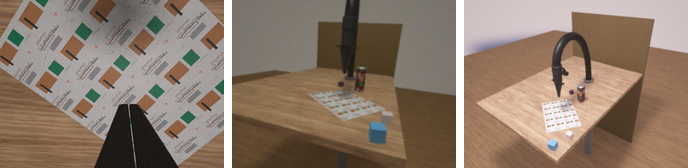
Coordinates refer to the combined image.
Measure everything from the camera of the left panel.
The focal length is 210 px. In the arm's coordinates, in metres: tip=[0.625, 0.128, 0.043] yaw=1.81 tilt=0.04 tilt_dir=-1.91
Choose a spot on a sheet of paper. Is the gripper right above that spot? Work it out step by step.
Sheet of paper: pixel (124, 64)
Where the gripper would land: (125, 59)
Offset right in the picture ≈ -0.001 m
Offset up in the picture ≈ -0.006 m
Picture right, in the arm's axes = (cos(yaw), sin(yaw)) = (cos(1.81), sin(1.81)) = (-0.237, 0.972)
Picture up, in the arm's axes = (-sin(yaw), cos(yaw)) = (-0.972, -0.237)
Move = offset right × picture right + offset up × picture up = -0.001 × (-0.237, 0.972) + (-0.006) × (-0.972, -0.237) = (0.006, 0.000) m
Goal = tip + move = (0.625, 0.128) + (0.006, 0.000) = (0.631, 0.128) m
Distance to move = √(0.006² + 0.000²) = 0.006 m
Lined up (within 0.02 m)? 0.006 < 0.02, so yes
